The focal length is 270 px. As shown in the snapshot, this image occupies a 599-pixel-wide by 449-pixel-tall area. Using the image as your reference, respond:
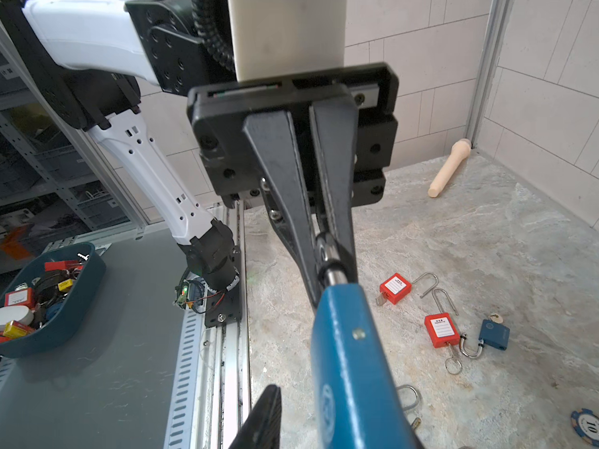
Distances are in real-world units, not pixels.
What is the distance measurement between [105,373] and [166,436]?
187 mm

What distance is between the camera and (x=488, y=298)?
1.475 feet

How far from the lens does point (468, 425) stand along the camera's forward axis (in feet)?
1.075

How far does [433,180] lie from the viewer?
0.687 metres

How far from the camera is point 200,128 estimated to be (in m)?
0.125

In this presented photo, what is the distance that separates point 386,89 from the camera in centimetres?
14.1

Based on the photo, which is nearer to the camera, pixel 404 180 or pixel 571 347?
pixel 571 347

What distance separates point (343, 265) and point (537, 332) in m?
0.496

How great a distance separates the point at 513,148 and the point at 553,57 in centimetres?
19.5

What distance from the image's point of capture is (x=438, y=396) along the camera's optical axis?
1.179ft

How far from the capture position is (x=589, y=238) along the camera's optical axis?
495 mm

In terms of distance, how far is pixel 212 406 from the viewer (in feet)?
1.372

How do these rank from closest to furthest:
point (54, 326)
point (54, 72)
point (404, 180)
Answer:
1. point (54, 72)
2. point (54, 326)
3. point (404, 180)

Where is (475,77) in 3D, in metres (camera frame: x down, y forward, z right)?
(-0.376, 0.738, 0.487)

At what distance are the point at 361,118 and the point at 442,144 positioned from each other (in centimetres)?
83.5

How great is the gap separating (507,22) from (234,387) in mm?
948

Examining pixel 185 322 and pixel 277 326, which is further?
pixel 185 322

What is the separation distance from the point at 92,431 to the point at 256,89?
0.565 metres

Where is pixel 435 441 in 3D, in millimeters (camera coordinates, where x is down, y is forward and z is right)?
(269, 324, 180)

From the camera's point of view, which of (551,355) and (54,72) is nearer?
(54,72)

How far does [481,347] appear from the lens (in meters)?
0.389

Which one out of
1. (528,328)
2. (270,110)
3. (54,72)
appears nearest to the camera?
(270,110)

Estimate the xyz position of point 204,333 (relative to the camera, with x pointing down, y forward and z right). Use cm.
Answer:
(19.7, 51.8, -18.0)
